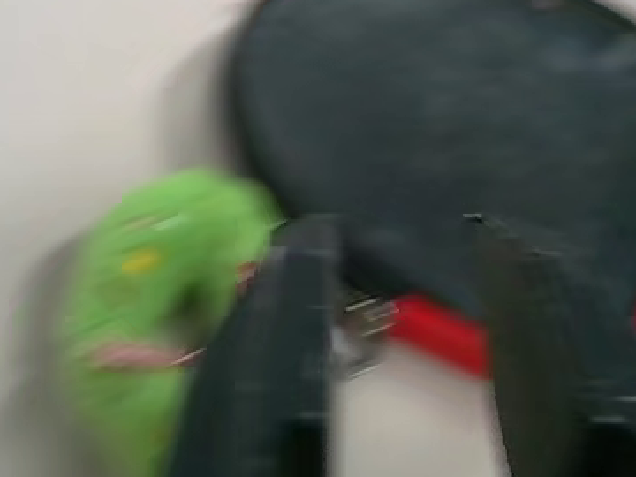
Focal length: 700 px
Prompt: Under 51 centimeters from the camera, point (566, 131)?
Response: Yes.

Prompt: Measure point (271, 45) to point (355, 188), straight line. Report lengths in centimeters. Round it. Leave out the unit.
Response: 6

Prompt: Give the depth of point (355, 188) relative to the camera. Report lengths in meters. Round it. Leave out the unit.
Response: 0.19

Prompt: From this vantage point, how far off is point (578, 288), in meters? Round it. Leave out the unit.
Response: 0.08

